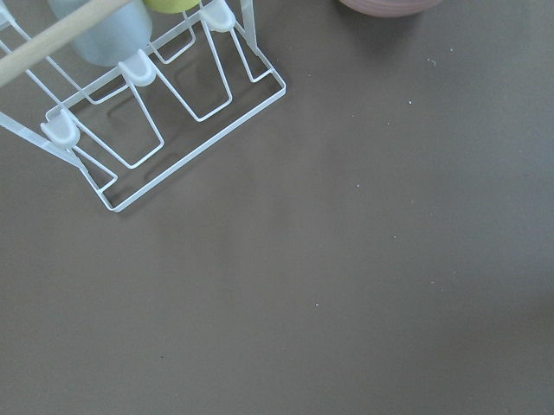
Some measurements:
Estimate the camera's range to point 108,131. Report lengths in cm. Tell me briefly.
Point 108,131 is at a depth of 43.7 cm.
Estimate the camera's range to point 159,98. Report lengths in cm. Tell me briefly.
Point 159,98 is at a depth of 44.2 cm.
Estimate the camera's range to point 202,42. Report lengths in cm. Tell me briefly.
Point 202,42 is at a depth of 45.1 cm.
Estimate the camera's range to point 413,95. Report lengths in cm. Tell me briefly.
Point 413,95 is at a depth of 44.4 cm.
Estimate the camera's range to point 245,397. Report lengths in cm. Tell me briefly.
Point 245,397 is at a depth of 39.8 cm.
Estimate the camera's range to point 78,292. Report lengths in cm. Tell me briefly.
Point 78,292 is at a depth of 41.2 cm.
